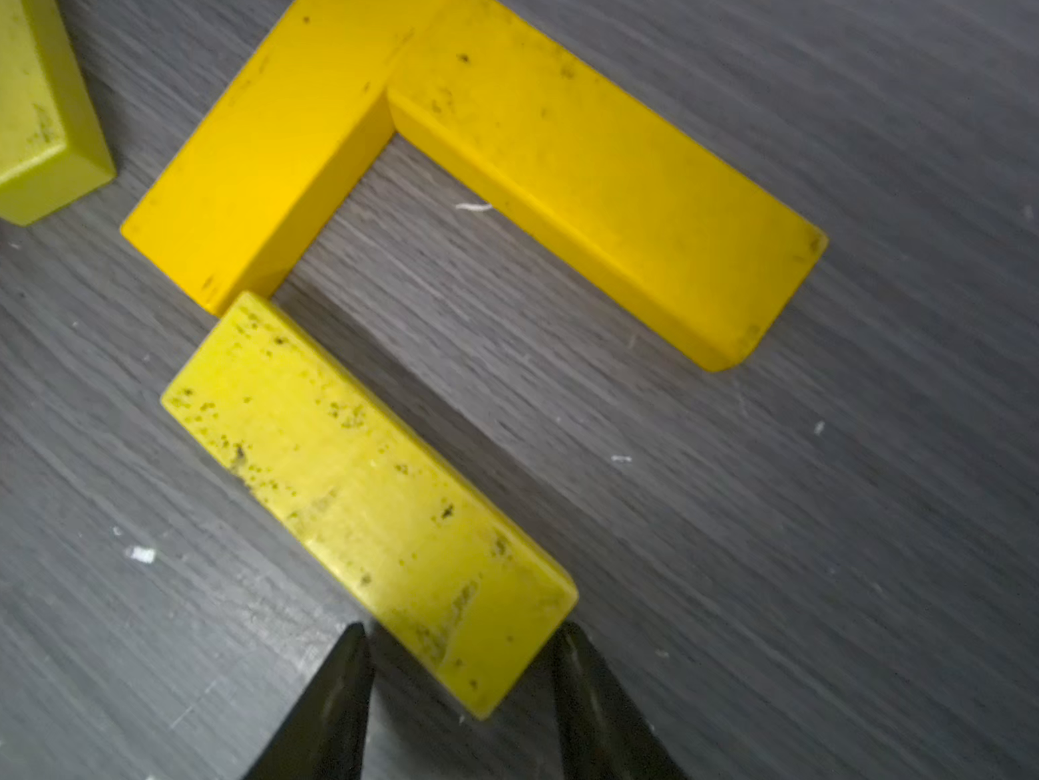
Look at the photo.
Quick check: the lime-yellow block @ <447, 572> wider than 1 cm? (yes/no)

yes

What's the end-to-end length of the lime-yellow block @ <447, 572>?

8.7 cm

